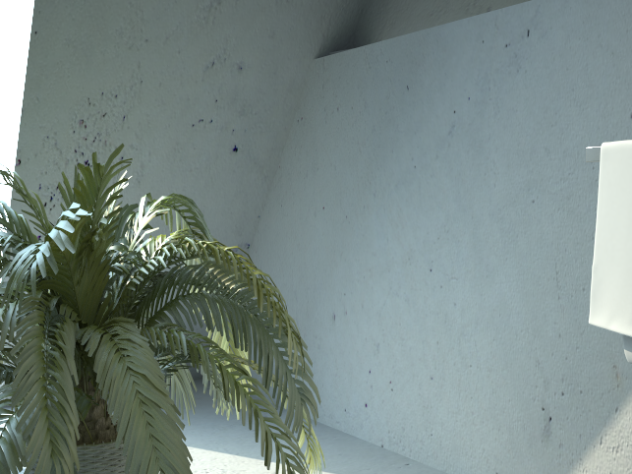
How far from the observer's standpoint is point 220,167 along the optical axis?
3.02 metres

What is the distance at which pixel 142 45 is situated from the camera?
2.58m

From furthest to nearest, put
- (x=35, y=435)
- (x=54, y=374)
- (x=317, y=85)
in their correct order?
(x=317, y=85) > (x=54, y=374) > (x=35, y=435)

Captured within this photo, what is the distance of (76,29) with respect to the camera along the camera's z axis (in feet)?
8.03

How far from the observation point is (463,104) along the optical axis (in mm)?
2317

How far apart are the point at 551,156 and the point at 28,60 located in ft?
4.73

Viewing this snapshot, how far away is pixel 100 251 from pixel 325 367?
1.27 meters

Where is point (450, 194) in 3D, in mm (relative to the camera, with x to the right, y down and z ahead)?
(360, -114, 2372)

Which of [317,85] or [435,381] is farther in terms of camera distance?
[317,85]

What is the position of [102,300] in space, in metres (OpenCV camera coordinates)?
(-0.48, 0.14, 1.93)

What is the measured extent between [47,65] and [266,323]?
113 centimetres

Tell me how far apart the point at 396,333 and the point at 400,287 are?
0.14 metres

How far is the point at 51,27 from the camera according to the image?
2408 millimetres

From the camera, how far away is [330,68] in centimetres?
283

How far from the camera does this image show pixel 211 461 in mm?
2556

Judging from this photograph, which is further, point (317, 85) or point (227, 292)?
point (317, 85)

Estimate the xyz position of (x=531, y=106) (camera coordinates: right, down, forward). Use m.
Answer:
(0.51, -0.31, 2.12)

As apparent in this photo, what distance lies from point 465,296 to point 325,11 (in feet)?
3.47

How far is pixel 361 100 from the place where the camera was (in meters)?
2.69

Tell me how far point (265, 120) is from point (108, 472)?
1.49m

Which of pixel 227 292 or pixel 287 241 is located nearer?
pixel 227 292

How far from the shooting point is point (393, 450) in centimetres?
264

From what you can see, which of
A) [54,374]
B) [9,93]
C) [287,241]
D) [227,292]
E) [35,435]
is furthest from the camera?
[287,241]
